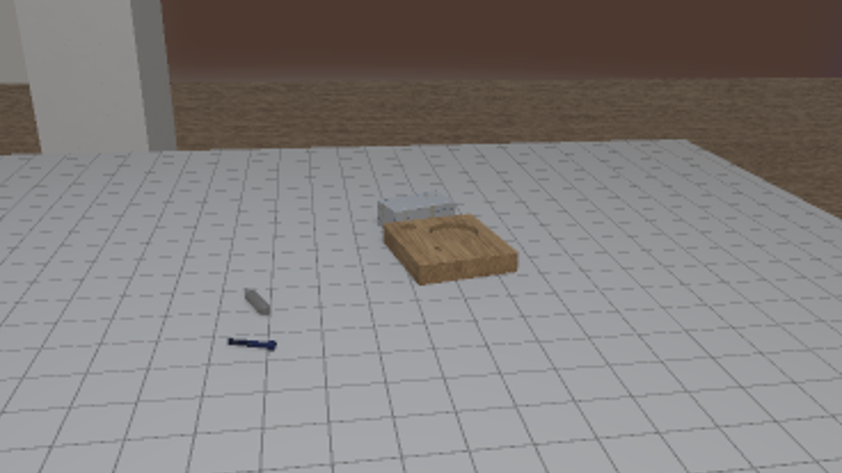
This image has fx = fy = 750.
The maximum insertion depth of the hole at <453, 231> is 0.2 inches.
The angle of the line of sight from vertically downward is 69 degrees.
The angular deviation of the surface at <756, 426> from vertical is 90 degrees.
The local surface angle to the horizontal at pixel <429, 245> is 5 degrees.
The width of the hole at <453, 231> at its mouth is 1.8 inches.
